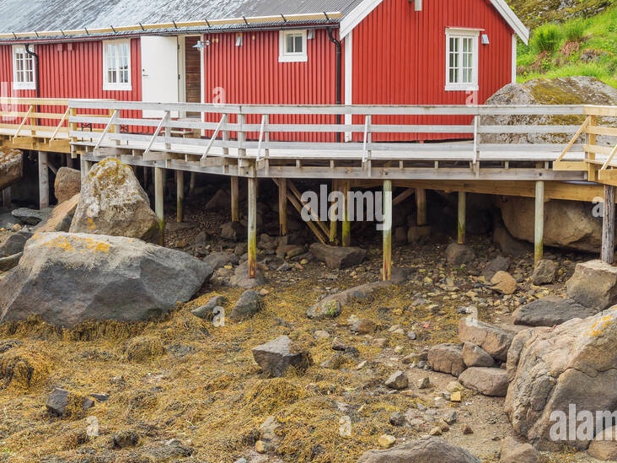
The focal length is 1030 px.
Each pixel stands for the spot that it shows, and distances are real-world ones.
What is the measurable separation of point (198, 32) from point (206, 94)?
4.49ft

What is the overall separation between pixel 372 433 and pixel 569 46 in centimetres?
1934

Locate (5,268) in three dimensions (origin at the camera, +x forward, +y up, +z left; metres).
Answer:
(20.38, -0.73, 5.95)

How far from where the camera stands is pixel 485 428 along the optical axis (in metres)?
11.5

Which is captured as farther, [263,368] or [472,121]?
[472,121]

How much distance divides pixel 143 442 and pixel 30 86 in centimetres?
1893

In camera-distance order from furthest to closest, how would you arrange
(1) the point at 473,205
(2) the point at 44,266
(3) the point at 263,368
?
1. (1) the point at 473,205
2. (2) the point at 44,266
3. (3) the point at 263,368

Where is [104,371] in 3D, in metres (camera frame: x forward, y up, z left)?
(14.23, -1.93, 2.81)

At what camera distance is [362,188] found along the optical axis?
19.6m

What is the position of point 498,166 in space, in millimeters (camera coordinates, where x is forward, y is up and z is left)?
(17970, 1143, -3349)

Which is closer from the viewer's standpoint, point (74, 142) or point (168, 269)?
point (168, 269)

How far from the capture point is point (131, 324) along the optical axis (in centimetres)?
1595

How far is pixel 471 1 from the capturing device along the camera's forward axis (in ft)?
71.2

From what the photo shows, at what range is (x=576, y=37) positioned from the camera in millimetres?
28174

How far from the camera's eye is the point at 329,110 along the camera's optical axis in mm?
17611

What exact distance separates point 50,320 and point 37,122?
1342 centimetres

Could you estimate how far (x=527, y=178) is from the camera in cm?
1685

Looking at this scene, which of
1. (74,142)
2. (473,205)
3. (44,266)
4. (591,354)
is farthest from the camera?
(74,142)

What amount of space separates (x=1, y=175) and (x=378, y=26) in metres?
10.5

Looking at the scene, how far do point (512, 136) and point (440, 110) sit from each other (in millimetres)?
1548

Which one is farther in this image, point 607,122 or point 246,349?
point 607,122

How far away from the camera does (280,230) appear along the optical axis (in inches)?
801

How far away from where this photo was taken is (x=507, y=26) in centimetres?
2252
